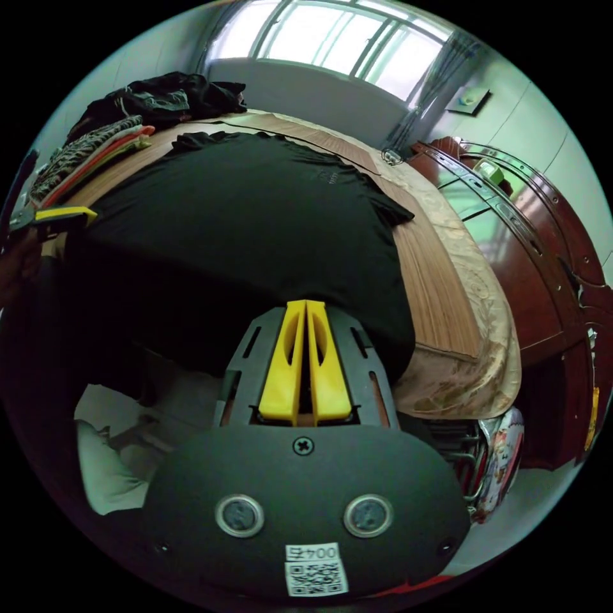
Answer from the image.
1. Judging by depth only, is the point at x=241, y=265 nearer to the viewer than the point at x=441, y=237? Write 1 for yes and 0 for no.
1
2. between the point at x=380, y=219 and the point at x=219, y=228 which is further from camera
point at x=380, y=219
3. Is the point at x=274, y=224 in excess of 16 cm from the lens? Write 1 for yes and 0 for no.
1
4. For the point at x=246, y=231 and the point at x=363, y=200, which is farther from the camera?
point at x=363, y=200
